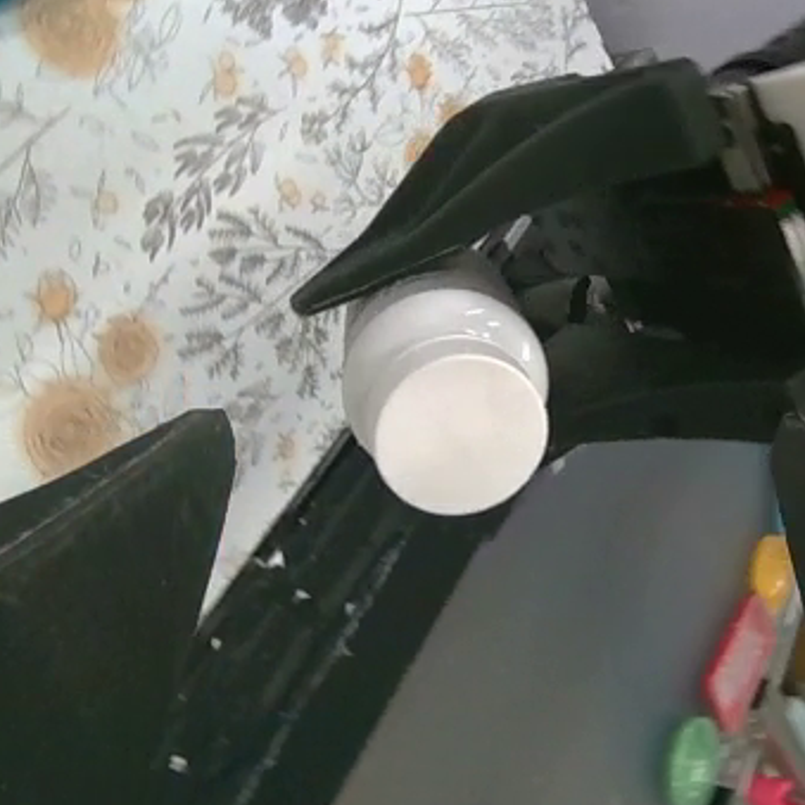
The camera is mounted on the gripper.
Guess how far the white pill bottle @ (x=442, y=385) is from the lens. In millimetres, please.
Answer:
roughly 200 mm
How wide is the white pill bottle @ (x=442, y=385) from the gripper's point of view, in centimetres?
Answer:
roughly 4.9 cm
